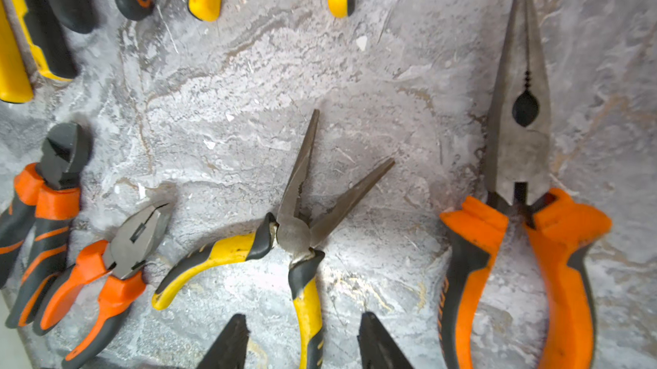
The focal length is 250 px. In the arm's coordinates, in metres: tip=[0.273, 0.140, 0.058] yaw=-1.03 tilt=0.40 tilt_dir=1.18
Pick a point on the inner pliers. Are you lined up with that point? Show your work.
Inner pliers: at (116, 257)
Going straight down, the gripper lands at: (329, 267)
Error right in the image ≈ -0.128 m
Error up in the image ≈ -0.001 m
Image right, in the arm's axes = (cos(yaw), sin(yaw)) = (cos(-1.03), sin(-1.03)) = (0.515, -0.857)
Image up, in the arm's axes = (-sin(yaw), cos(yaw)) = (0.857, 0.515)
Move = error right × image right + error up × image up = -0.128 × (0.515, -0.857) + (-0.001) × (0.857, 0.515) = (-0.067, 0.109) m
Goal = tip + move = (0.273, 0.140) + (-0.067, 0.109) = (0.206, 0.249) m
Distance to move = √((-0.067)² + 0.109²) = 0.128 m
Lined up (within 0.02 m)? 0.128 ≥ 0.02, so no
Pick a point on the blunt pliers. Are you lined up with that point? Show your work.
Blunt pliers: at (564, 225)
Going straight down, the gripper lands at: (329, 267)
Error right in the image ≈ 0.093 m
Error up in the image ≈ 0.036 m
Image right, in the arm's axes = (cos(yaw), sin(yaw)) = (cos(-1.03), sin(-1.03)) = (0.515, -0.857)
Image up, in the arm's axes = (-sin(yaw), cos(yaw)) = (0.857, 0.515)
Move = error right × image right + error up × image up = 0.093 × (0.515, -0.857) + 0.036 × (0.857, 0.515) = (0.079, -0.061) m
Goal = tip + move = (0.273, 0.140) + (0.079, -0.061) = (0.352, 0.079) m
Distance to move = √(0.079² + (-0.061)²) = 0.100 m
Lined up (within 0.02 m)? 0.100 ≥ 0.02, so no
